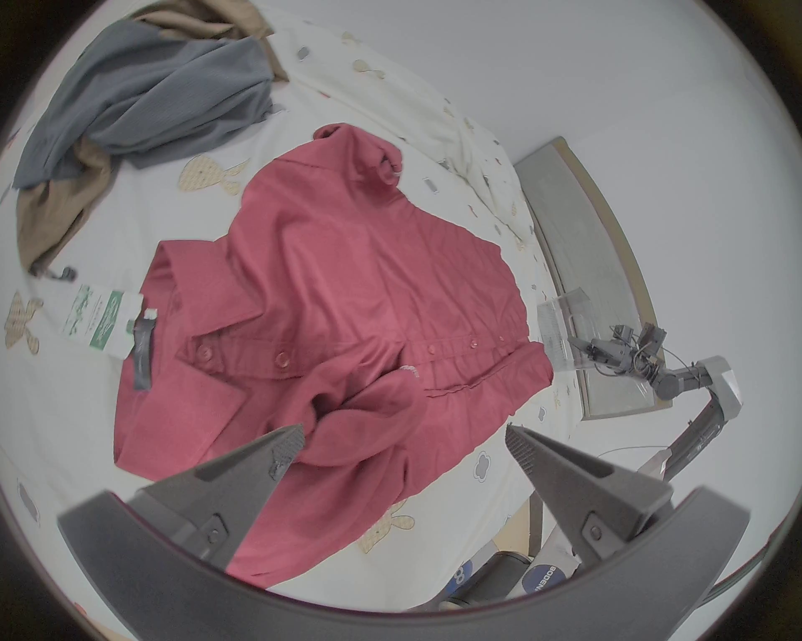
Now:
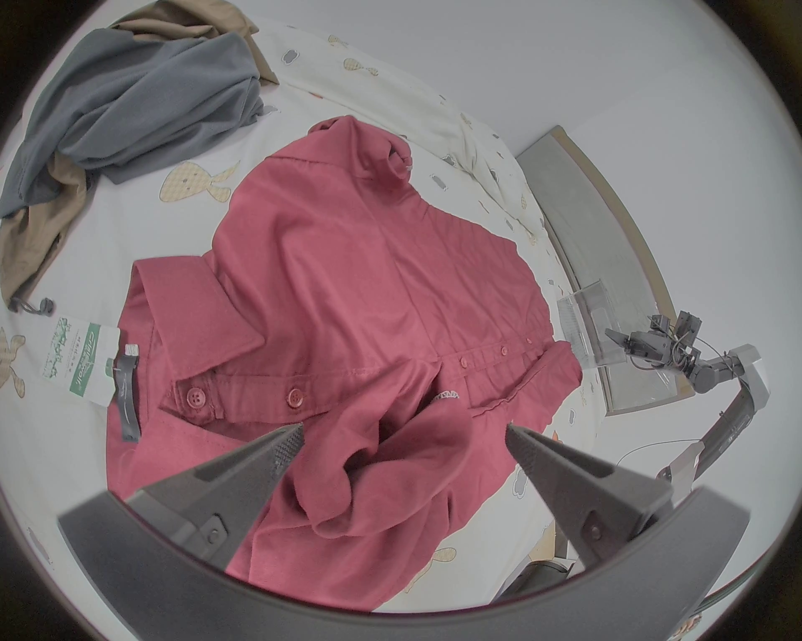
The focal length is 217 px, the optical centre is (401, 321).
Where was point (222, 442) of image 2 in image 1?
[222, 389]
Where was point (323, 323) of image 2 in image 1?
[310, 303]
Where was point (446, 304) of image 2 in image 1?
[421, 297]
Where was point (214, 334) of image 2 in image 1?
[224, 303]
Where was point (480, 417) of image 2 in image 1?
[442, 397]
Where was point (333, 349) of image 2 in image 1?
[317, 324]
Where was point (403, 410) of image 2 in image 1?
[366, 376]
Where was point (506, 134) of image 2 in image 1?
[508, 142]
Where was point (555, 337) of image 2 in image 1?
[531, 338]
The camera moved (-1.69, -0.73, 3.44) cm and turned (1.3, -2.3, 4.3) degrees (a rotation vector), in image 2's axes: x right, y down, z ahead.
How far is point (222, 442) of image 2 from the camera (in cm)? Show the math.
Match in image 1: (222, 389)
Lens distortion: too large to triangulate
Depth by eye ≈ 7.9 cm
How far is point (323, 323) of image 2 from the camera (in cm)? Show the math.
Match in image 1: (310, 303)
Lens distortion: small
With the camera's turn undone = (310, 303) rotated by (-1.3, 2.3, -4.3) degrees = (319, 315)
Shift in y = 315 - 323 = -8 px, too small to triangulate
Depth by eye ≈ 14.8 cm
